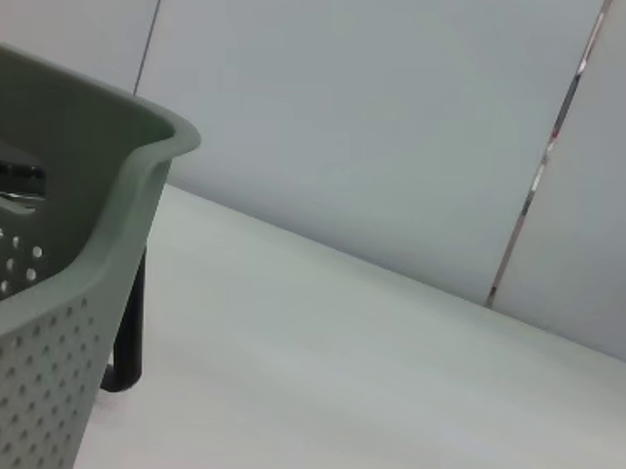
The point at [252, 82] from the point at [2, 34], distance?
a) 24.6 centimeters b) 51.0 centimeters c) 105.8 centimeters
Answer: a)
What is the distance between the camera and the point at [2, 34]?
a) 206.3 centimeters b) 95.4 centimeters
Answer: b)
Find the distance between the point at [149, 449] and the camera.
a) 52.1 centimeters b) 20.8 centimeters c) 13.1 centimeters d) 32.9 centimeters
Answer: a)
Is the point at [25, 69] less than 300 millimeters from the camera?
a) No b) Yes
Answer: a)
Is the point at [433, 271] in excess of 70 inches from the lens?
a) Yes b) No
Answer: b)
